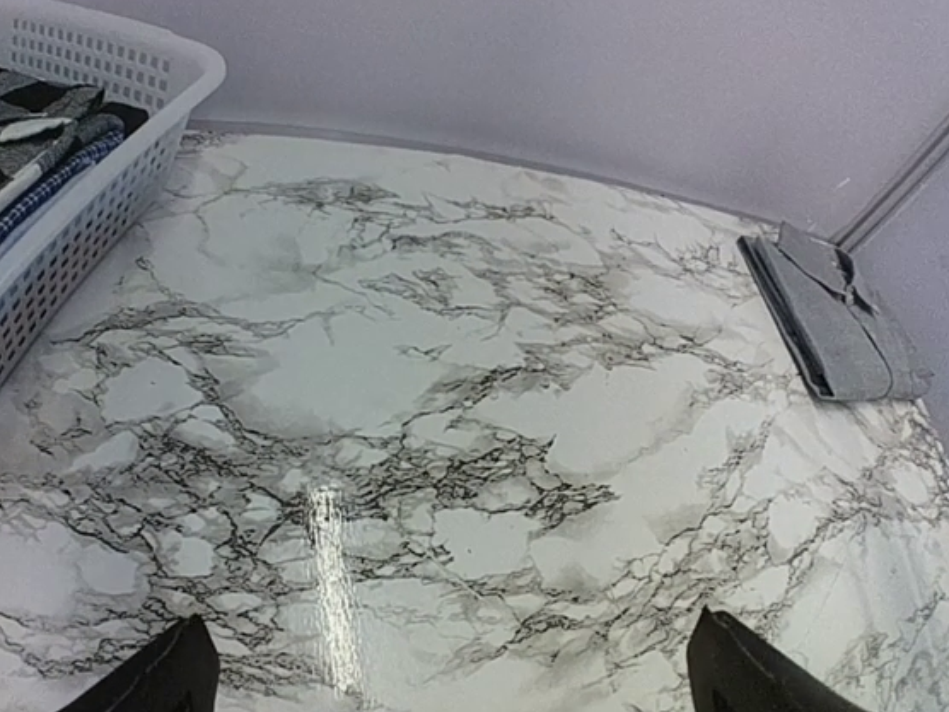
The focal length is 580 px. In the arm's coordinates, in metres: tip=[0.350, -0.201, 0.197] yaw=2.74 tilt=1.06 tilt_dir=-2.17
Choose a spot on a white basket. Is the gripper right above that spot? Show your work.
White basket: pixel (151, 69)
Going straight down, the gripper lands at: (326, 683)
Error right in the image ≈ -0.171 m
Error up in the image ≈ 0.327 m
Image right, in the arm's axes = (cos(yaw), sin(yaw)) = (cos(2.74), sin(2.74)) = (-0.920, 0.391)
Image up, in the arm's axes = (-sin(yaw), cos(yaw)) = (-0.391, -0.920)
Move = error right · image right + error up · image up = -0.171 · (-0.920, 0.391) + 0.327 · (-0.391, -0.920) = (0.029, -0.368) m
New position = tip + move = (0.350, -0.201) + (0.029, -0.368) = (0.379, -0.569) m
Distance to move = √(0.029² + (-0.368)²) = 0.369 m
Lined up (within 0.02 m)? 0.369 ≥ 0.02, so no
